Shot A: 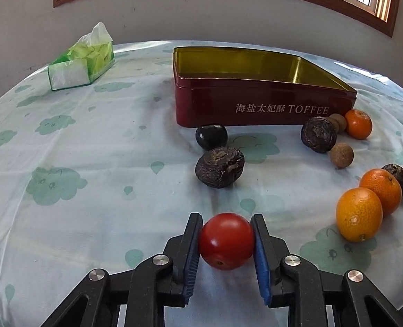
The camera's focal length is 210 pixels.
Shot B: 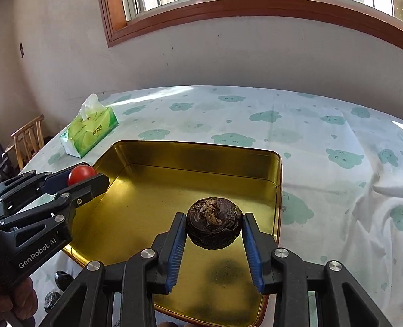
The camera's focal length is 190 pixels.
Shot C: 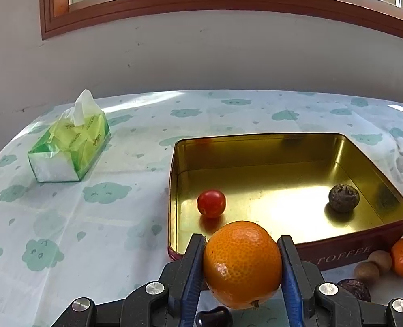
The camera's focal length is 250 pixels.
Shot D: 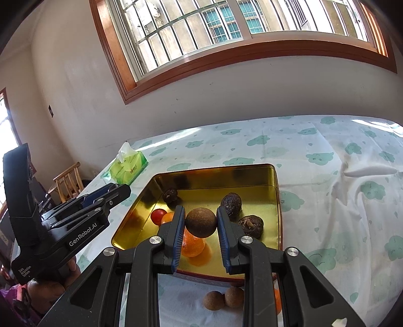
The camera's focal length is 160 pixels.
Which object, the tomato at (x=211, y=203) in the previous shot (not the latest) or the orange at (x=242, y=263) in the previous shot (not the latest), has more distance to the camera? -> the tomato
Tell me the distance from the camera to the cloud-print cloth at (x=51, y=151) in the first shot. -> 18.3 cm
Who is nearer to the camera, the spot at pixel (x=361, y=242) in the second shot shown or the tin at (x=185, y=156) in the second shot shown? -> the spot at pixel (x=361, y=242) in the second shot shown
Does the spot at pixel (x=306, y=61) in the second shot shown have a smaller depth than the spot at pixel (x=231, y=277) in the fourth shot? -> no
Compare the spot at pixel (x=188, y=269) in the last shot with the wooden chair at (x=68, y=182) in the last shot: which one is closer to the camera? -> the spot at pixel (x=188, y=269) in the last shot
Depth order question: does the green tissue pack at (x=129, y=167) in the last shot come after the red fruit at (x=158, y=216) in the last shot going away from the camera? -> yes
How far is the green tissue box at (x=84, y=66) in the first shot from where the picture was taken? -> 30.2 cm
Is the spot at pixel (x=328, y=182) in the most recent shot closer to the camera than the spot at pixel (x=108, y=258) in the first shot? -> no
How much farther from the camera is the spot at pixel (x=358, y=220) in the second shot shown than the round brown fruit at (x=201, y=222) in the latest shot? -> 4.1 cm
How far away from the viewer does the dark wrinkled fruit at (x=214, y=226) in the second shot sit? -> 10.4 cm
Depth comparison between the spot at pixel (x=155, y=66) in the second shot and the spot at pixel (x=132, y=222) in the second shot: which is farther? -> the spot at pixel (x=155, y=66) in the second shot
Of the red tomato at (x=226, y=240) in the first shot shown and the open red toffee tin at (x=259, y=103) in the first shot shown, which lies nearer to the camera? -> the red tomato
